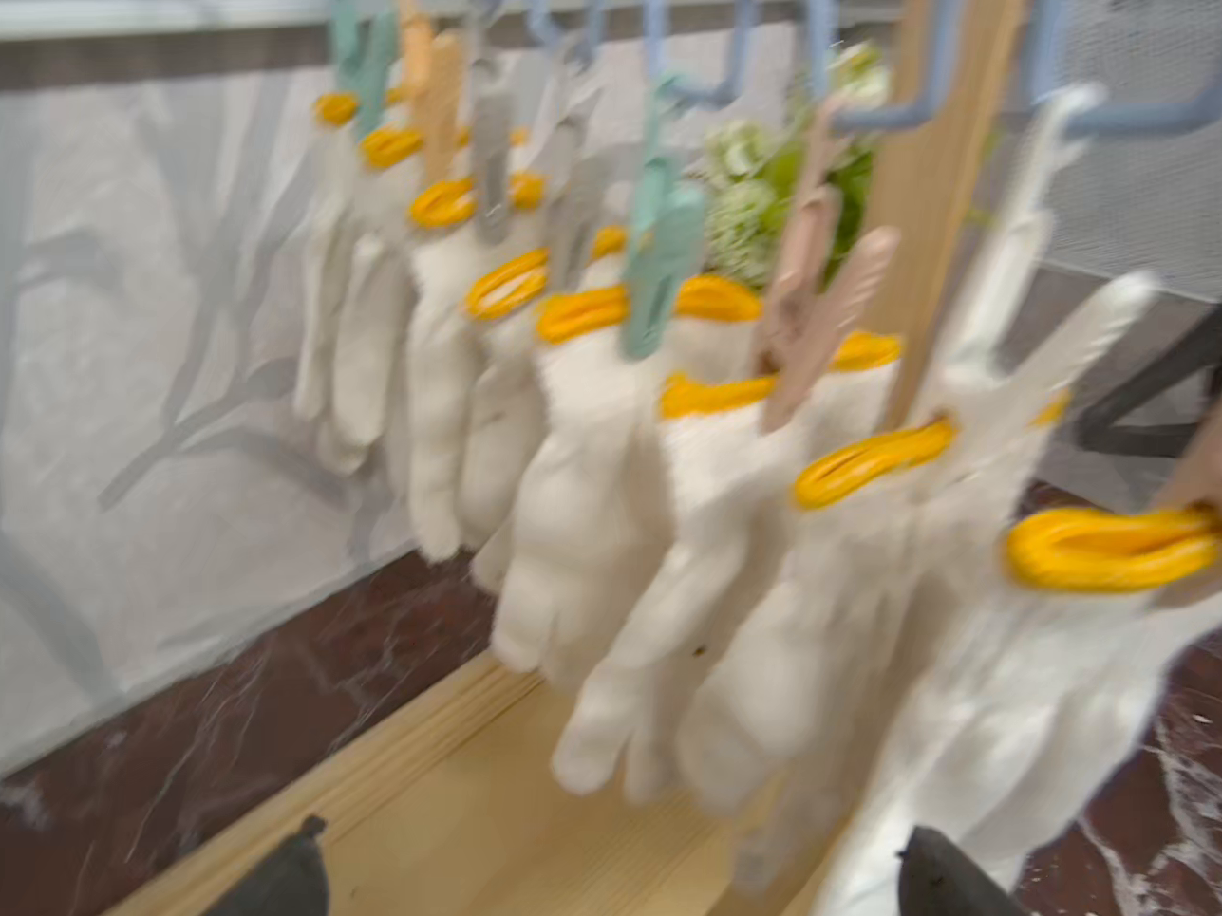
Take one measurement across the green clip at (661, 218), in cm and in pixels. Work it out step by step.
Real size ≈ 2.3 cm
Edge pixels: (630, 215), (703, 222)
Size in pixels = √((703 − 630)² + (222 − 215)²) = 73 px
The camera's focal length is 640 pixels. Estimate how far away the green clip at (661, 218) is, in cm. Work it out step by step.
Distance = focal length × real size ÷ size in pixels = 640 × 2.3 ÷ 73 = 20.2 cm
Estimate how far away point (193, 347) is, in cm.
43.0
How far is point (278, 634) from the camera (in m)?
0.504
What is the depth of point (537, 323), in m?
0.215
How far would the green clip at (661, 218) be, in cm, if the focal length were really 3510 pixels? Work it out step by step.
Distance = focal length × real size ÷ size in pixels = 3510 × 2.3 ÷ 73 = 110.6 cm
